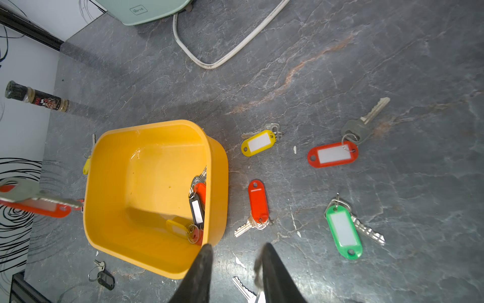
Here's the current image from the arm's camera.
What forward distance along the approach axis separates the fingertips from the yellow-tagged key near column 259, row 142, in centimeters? 14.1 centimeters
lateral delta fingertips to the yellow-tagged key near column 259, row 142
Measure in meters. Right by 0.027 meters
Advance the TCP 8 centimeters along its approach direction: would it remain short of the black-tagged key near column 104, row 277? Yes
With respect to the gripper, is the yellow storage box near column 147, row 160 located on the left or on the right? Left
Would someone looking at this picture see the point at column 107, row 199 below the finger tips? No
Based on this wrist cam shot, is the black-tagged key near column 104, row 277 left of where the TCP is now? Yes
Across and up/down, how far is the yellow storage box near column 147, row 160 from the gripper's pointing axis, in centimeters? Left by 17.0 centimeters and down by 6.8 centimeters
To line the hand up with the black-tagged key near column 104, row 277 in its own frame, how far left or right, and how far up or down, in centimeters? Left by 25.9 centimeters and down by 26.4 centimeters
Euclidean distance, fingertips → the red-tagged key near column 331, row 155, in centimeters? 14.3 centimeters
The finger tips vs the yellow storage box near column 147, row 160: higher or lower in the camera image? Lower
